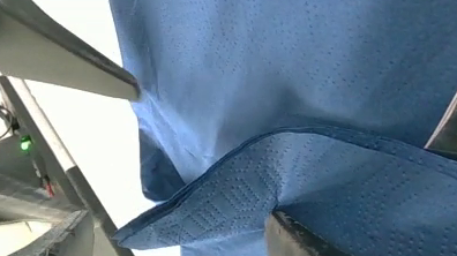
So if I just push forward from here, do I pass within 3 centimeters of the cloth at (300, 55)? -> no
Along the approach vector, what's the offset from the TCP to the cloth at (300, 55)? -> That'd be 1.4 centimeters.
